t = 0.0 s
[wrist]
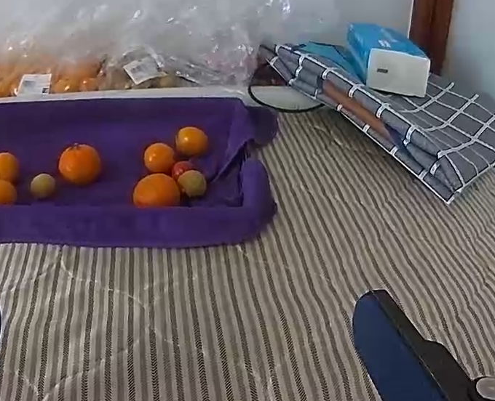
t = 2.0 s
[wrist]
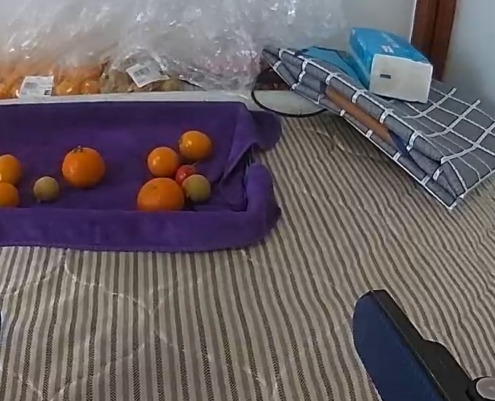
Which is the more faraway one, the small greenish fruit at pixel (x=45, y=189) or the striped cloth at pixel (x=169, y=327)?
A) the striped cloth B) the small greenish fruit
B
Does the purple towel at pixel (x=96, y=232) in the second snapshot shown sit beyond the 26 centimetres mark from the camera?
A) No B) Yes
B
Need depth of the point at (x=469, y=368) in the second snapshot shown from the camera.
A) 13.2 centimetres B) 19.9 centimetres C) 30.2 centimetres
C
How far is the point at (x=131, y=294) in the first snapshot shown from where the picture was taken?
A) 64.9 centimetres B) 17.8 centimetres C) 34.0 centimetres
C
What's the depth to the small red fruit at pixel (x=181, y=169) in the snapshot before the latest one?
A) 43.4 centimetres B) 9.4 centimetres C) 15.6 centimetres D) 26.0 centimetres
A
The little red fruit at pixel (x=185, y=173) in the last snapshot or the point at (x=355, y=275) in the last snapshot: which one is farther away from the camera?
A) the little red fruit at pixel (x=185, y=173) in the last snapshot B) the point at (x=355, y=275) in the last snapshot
A
